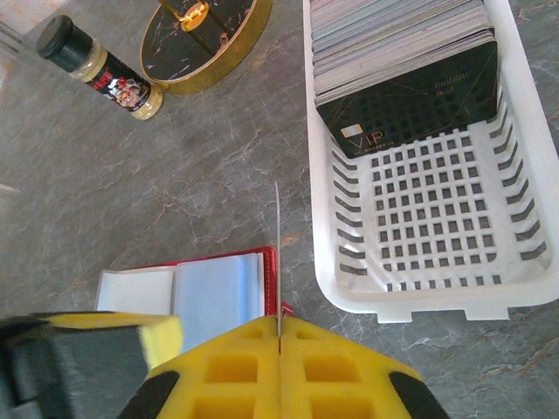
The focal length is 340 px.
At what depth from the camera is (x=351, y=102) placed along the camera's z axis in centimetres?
17.8

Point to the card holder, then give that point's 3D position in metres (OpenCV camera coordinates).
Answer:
[218, 292], at (-0.044, 0.059, 0.231)

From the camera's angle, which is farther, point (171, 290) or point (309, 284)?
point (171, 290)

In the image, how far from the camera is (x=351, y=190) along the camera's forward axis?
21.4 cm

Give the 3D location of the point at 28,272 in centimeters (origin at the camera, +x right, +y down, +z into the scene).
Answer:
(-28.6, 7.4, 38.0)

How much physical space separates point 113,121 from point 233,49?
18.1 cm

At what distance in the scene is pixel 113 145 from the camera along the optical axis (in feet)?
1.23

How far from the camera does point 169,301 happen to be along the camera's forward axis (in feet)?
0.82

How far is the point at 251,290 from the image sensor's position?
0.22m

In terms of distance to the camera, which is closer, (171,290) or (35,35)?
(171,290)

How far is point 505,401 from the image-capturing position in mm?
151

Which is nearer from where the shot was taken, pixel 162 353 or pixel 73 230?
pixel 162 353

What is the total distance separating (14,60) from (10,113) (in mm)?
217

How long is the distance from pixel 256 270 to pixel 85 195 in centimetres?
25.5

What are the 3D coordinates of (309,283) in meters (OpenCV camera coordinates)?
(0.017, 0.048, 0.213)

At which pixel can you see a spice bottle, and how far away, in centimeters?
(100,70), 30.1 centimeters

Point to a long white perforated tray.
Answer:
[410, 262]

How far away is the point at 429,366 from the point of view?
0.553 ft

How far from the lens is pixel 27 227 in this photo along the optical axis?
0.41m

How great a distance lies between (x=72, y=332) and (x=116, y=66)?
258mm
